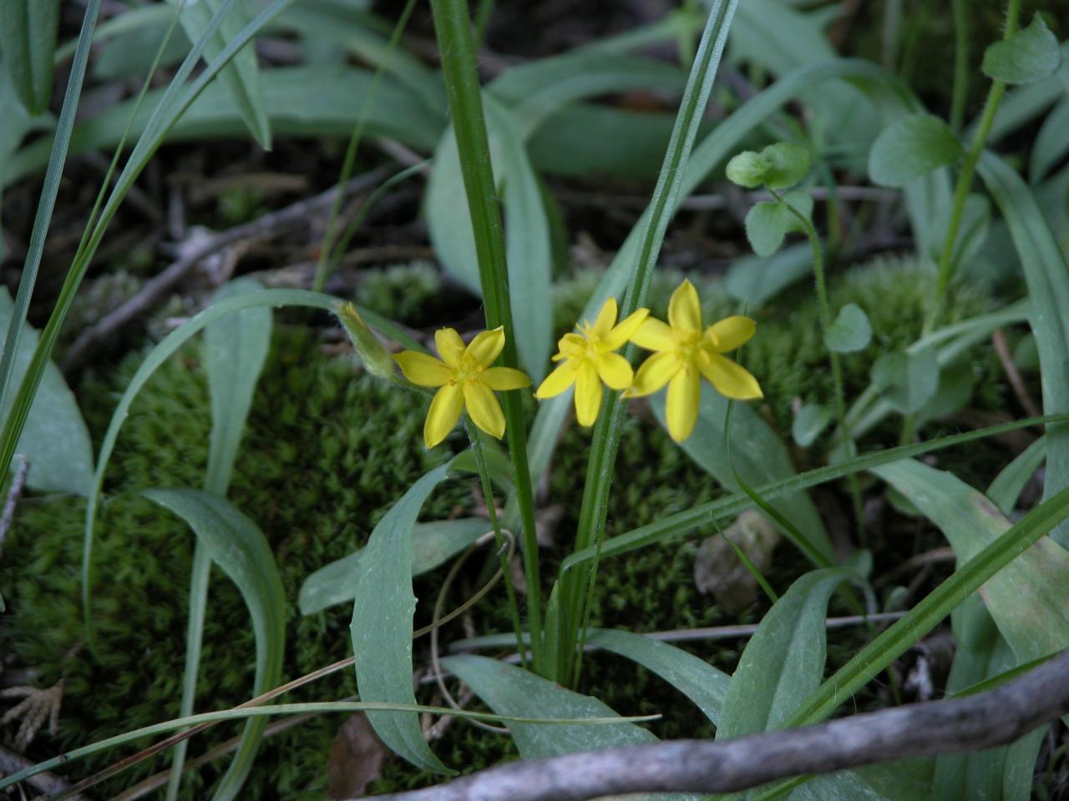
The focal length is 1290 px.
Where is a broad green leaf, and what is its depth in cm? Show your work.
Position in the image: (276, 105)
Endpoints: (13, 159), (439, 118)
Size in the image = sqrt((439 - 13)**2 + (159 - 118)**2) = 428 px
Physical size ~ 8.8 cm
Distance = focal length * physical size / size in the image = 1290 * 8.8 / 428 = 26.5 cm
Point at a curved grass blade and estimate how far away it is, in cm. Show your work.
Position in the image: (152, 366)
Endpoints: (84, 620), (264, 289)
Size in the image = sqrt((264 - 84)**2 + (620 - 289)**2) = 377 px
Physical size ~ 5.6 cm
Distance = focal length * physical size / size in the image = 1290 * 5.6 / 377 = 19.2 cm
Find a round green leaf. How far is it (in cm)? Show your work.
Position in the image: (912, 149)
Endpoints: (869, 168), (953, 132)
Size in the image = sqrt((953 - 869)**2 + (168 - 132)**2) = 91 px
Physical size ~ 1.4 cm
Distance = focal length * physical size / size in the image = 1290 * 1.4 / 91 = 19.8 cm
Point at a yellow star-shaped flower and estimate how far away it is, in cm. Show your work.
Position in the image: (691, 360)
Endpoints: (681, 441), (691, 285)
Size in the image = sqrt((691 - 681)**2 + (441 - 285)**2) = 156 px
Physical size ~ 2.0 cm
Distance = focal length * physical size / size in the image = 1290 * 2.0 / 156 = 16.5 cm
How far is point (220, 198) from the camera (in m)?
0.288
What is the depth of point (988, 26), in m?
0.305
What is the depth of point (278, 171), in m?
0.298
